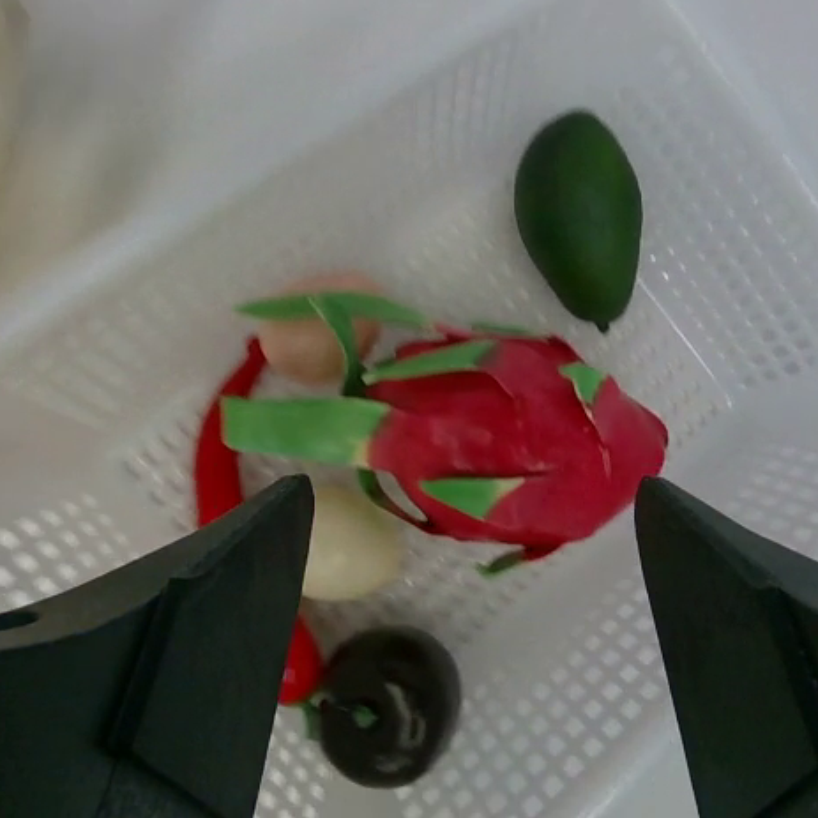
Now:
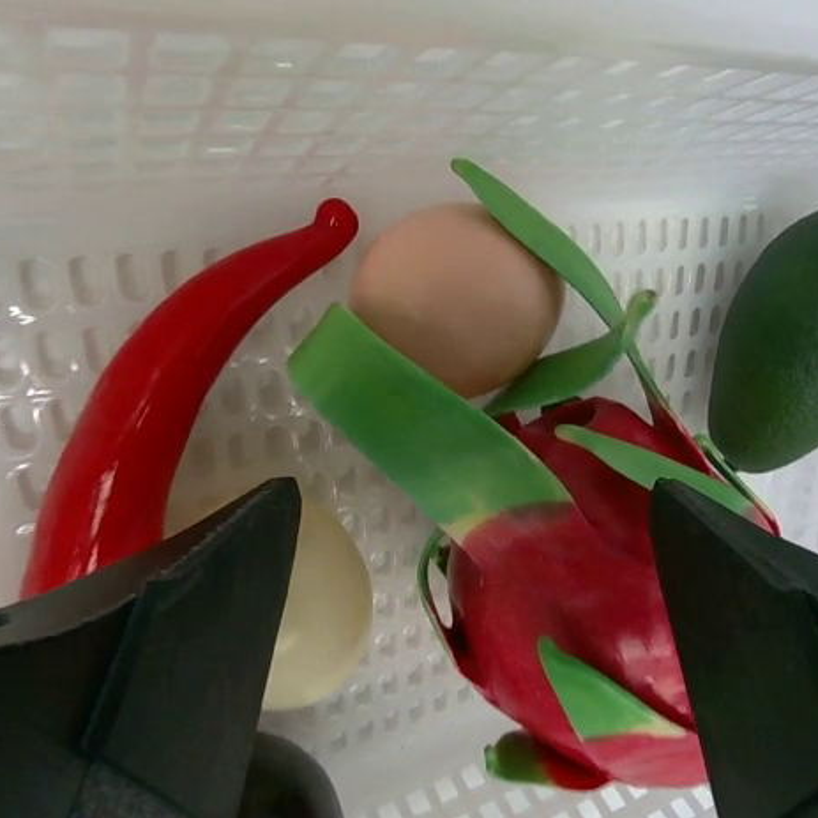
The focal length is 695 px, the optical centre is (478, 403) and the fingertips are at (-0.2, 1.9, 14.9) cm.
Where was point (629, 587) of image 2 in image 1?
[440, 428]
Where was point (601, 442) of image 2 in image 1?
[392, 370]
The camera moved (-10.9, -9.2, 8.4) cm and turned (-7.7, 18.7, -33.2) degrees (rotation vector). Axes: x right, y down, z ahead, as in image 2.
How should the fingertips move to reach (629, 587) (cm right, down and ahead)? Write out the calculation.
Match in image 1: (440, 428)
Lens distortion: small
With the camera's turn undone = (440, 428) rotated by (7.7, -18.7, 33.2) degrees = (231, 242)
Disparity in x = 231 - 629 = -398 px
Pixels from centre = 231 - 478 = -247 px
Depth = (focal length * move right - pixels from centre * move ahead) / disparity = (695 * (-10.9) - (-247) * 8.4) / (-398) = (-7575.5 - (-2074.8)) / (-398) = -5500.7 / (-398) = 13.8 cm
Right of the camera = (x - centre x) * depth / focal length = (629 - 478) * 13.8 / 695 = 3.0 cm
Down from the camera = (y - centre y) * depth / focal length = (587 - 403) * 13.8 / 695 = 3.7 cm
Offset = (right, down, depth) - fingertips = (3.0, 3.7, 13.8) - (-0.2, 1.9, 14.9) = (3.2, 1.8, -1.1) cm
Between the fingers? maybe
